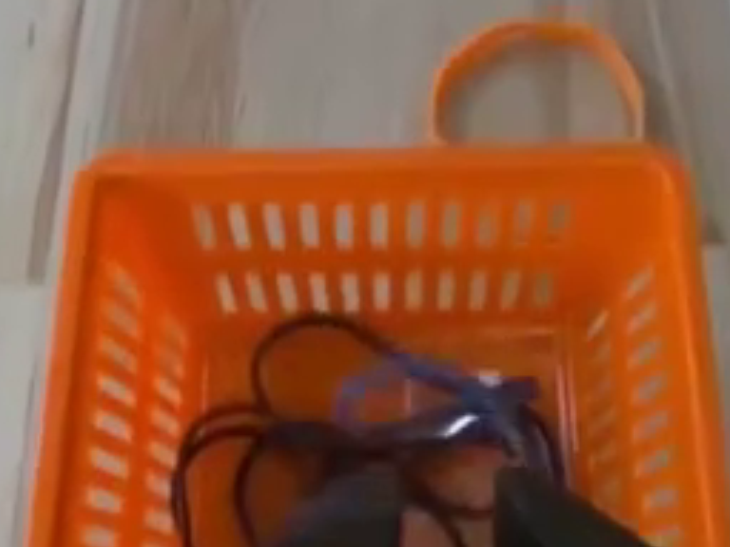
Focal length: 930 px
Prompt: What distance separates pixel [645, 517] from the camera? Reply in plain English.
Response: The estimated depth of pixel [645, 517] from the camera is 6.6 inches.

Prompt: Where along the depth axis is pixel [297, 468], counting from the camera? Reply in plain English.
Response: Pixel [297, 468] appears at a camera distance of 7.9 inches.

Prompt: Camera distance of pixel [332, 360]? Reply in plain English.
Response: In camera coordinates, pixel [332, 360] has a depth of 8.3 inches.

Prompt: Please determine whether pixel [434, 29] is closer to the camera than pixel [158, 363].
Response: no

